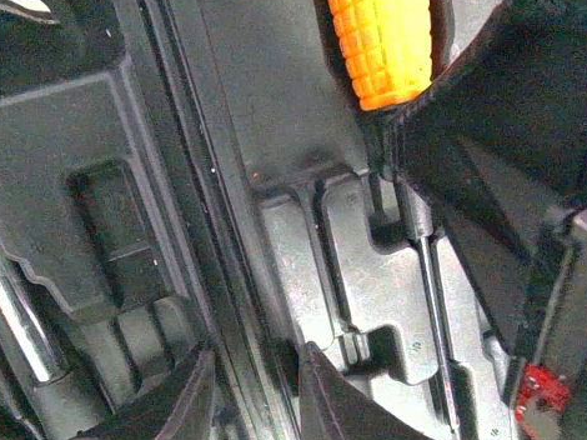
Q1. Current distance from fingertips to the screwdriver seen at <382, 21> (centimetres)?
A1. 9.9

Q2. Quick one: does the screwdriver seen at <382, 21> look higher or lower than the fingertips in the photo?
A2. higher

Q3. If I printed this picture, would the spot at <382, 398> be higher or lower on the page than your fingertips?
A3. lower

